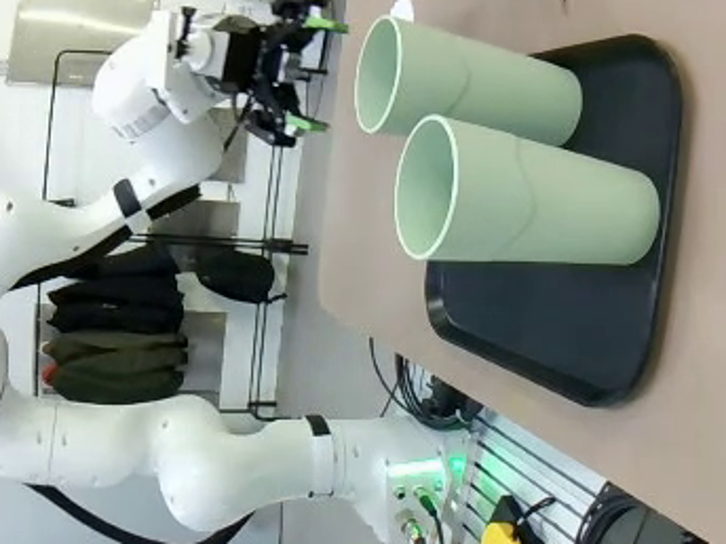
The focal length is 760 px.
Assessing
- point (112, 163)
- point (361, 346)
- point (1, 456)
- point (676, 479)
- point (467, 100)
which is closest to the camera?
point (676, 479)

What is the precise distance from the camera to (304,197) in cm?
435.5

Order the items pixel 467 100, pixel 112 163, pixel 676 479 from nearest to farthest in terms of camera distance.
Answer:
pixel 676 479
pixel 467 100
pixel 112 163

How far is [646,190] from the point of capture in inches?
19.16

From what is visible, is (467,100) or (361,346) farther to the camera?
(361,346)

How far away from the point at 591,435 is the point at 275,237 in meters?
3.972

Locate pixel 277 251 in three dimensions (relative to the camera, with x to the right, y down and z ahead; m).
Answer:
(-0.491, -0.120, 4.414)

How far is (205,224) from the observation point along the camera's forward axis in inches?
171.06

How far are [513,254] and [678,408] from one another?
0.144m

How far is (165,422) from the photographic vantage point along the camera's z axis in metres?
0.931

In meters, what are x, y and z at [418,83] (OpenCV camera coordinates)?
(0.038, -0.130, 0.515)

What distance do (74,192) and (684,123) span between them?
4.163 metres

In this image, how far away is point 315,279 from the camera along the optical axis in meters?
4.044

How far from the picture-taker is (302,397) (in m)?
4.084

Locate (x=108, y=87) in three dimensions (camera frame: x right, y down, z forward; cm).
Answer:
(-27.5, -20.9, 79.8)

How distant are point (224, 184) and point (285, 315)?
852 mm

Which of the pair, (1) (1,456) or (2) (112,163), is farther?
(2) (112,163)

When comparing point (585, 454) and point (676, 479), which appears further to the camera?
point (585, 454)

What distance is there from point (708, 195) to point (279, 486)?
676 mm

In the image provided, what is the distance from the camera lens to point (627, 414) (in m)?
0.501

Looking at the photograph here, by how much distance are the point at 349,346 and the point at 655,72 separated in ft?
10.016

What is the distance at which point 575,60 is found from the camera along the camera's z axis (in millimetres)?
571

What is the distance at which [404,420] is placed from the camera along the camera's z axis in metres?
1.026
